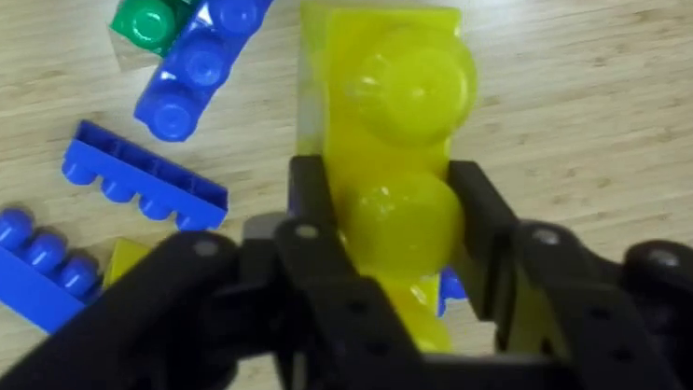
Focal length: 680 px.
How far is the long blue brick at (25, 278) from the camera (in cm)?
52.0
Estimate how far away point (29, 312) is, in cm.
52.6
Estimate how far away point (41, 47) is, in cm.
49.0
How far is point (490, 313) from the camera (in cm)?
14.0
